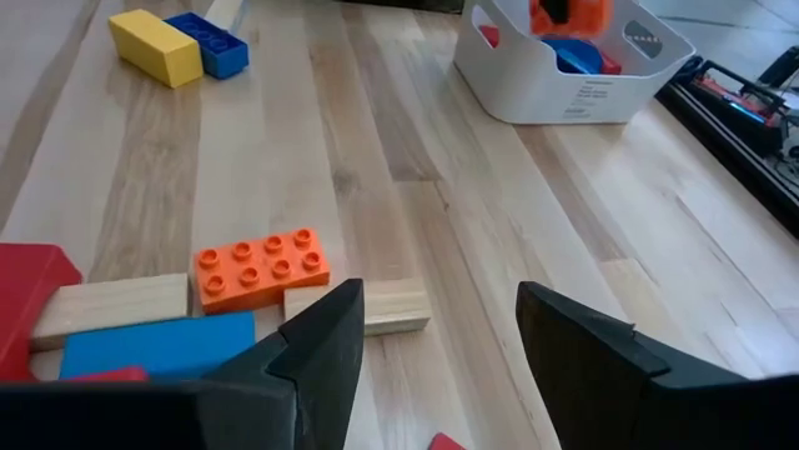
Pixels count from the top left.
**so where's the tan bar relative to the camera? x, y, z please, in millimetres, axes x forward, y right, z down.**
(214, -13, 40)

